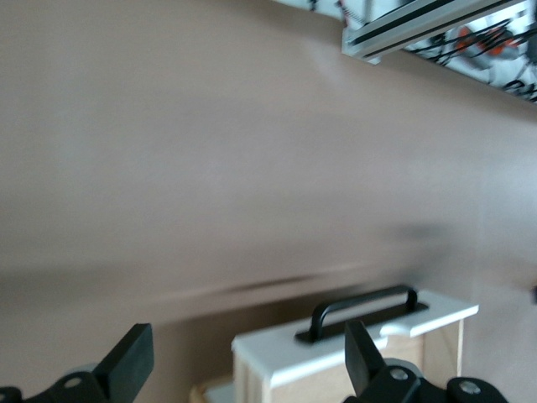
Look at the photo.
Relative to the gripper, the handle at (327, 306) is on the right.
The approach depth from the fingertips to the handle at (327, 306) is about 17.3 cm.
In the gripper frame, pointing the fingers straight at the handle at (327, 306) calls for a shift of 6.9 cm right and 6.0 cm down.
